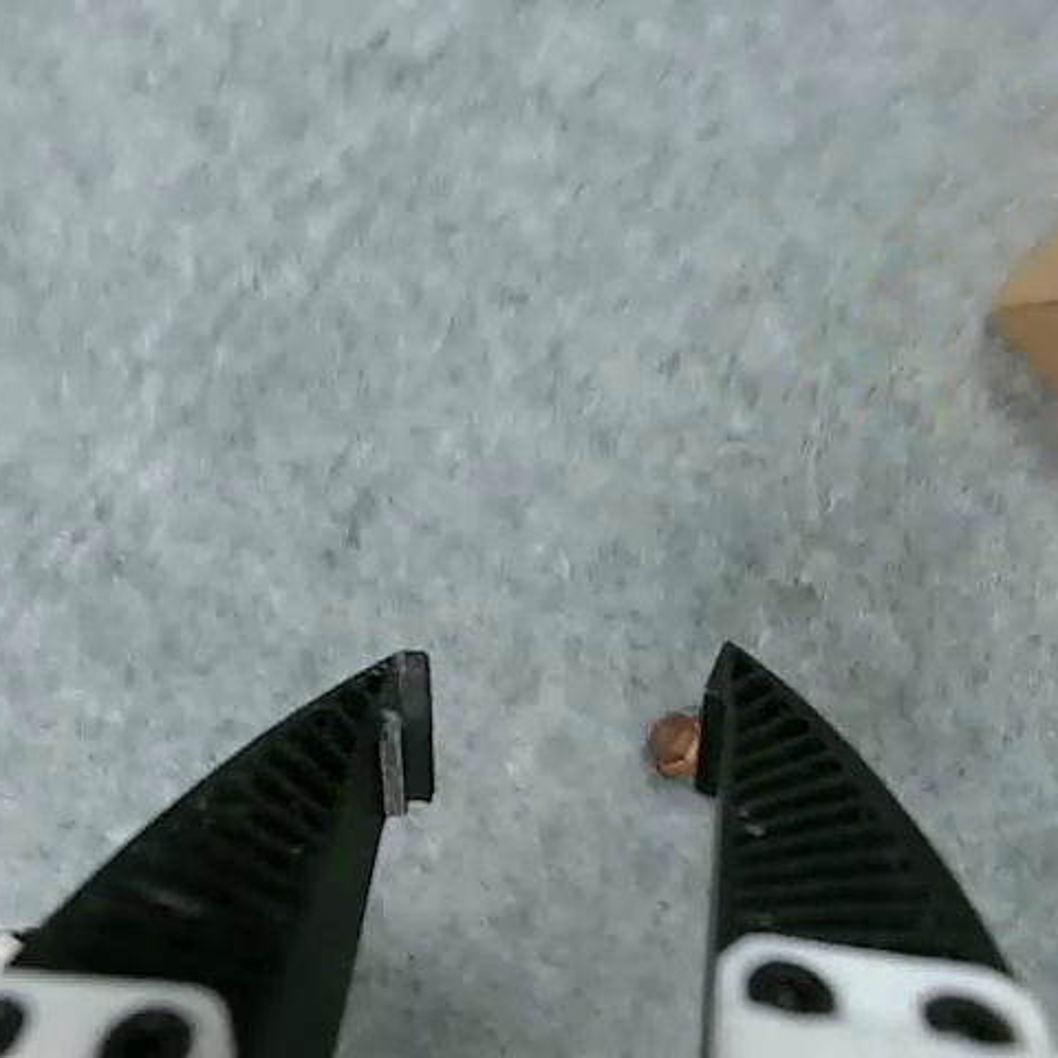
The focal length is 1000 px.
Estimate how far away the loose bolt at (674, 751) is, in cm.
28.6
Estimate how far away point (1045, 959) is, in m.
0.33
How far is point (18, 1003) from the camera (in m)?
0.07
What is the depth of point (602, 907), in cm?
30.3
